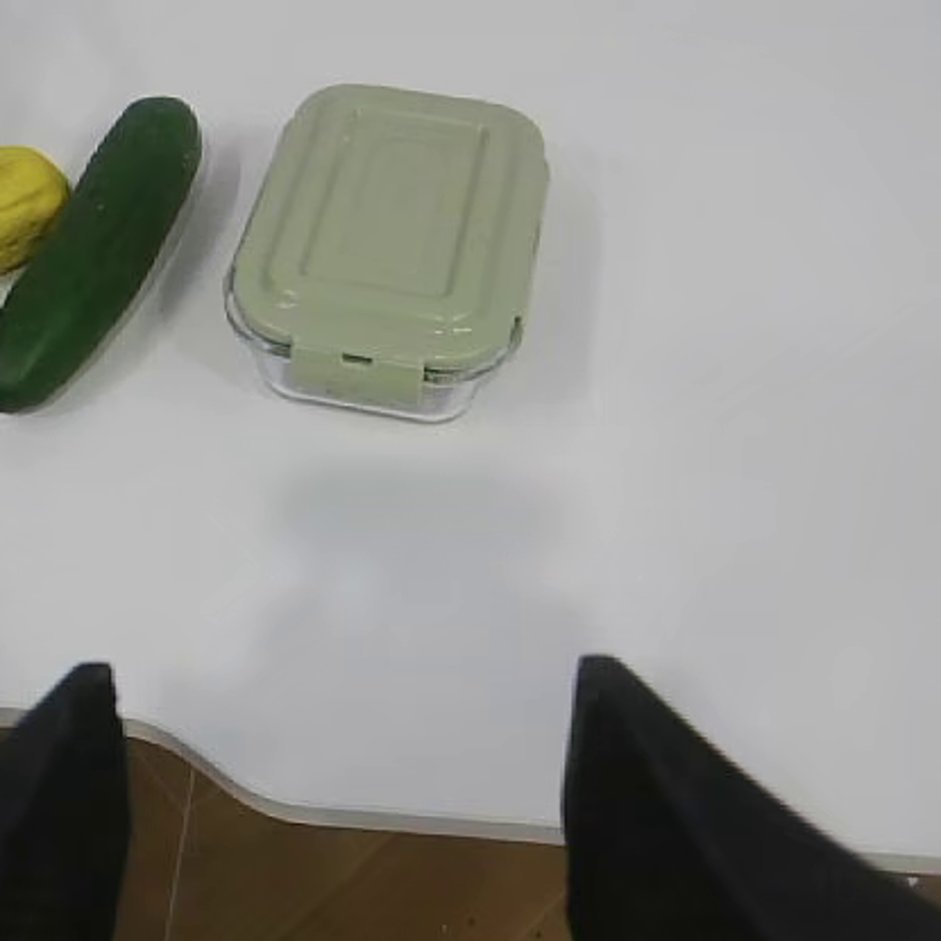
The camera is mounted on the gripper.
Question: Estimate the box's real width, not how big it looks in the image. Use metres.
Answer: About 0.105 m

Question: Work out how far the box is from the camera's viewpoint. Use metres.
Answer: About 0.395 m

